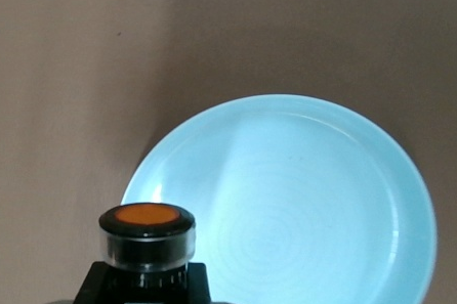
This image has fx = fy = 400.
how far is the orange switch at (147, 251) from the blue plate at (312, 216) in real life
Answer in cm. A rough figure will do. 14 cm
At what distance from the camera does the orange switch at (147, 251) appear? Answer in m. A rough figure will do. 0.13 m.
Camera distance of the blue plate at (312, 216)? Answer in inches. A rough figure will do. The blue plate at (312, 216) sits about 9 in away.
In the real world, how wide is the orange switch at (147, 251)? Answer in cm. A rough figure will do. Maybe 3 cm.
